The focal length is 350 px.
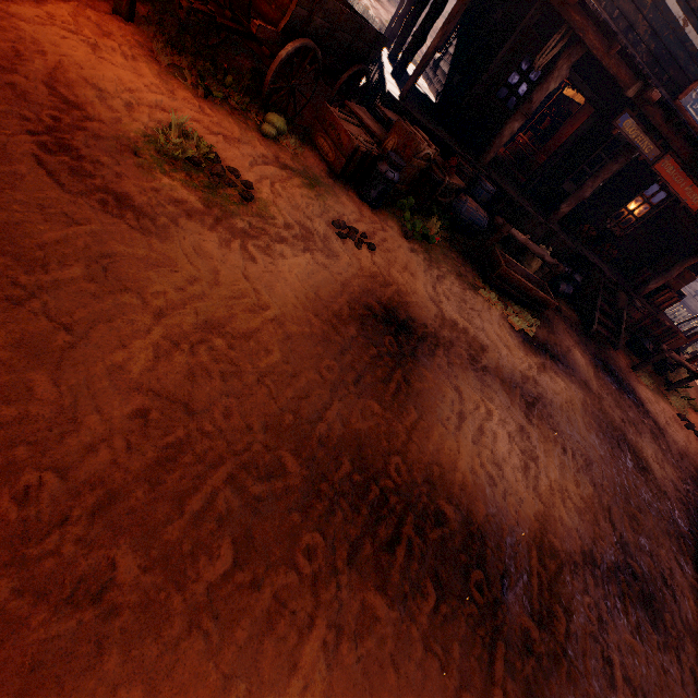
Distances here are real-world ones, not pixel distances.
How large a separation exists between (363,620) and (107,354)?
7.04 feet

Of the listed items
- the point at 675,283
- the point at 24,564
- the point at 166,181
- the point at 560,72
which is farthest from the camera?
the point at 675,283

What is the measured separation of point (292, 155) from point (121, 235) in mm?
3338

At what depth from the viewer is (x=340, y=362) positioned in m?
3.15

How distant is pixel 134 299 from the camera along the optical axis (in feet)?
7.75

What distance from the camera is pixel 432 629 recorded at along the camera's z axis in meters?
2.19

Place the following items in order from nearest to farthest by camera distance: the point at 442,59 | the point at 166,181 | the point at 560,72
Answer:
the point at 166,181
the point at 560,72
the point at 442,59

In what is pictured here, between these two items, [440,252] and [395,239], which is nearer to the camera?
[395,239]

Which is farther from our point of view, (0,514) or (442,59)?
(442,59)

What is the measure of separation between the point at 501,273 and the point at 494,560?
4.79 m

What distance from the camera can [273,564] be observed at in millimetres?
1912

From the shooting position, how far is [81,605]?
1.44 meters

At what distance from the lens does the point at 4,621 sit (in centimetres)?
131

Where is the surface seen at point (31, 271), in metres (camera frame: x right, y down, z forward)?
(-1.92, -0.47, 2.11)

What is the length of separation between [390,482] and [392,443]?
0.35m

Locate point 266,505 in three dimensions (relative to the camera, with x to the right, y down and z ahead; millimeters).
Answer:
(-489, 930, 2074)

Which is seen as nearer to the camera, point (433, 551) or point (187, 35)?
point (433, 551)

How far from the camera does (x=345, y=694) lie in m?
1.75

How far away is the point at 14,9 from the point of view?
349cm

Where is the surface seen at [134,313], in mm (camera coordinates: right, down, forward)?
(-1421, -235, 2314)

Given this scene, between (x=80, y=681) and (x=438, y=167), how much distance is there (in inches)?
276

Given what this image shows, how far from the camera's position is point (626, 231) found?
10586 millimetres

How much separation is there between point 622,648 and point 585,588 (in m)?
0.48
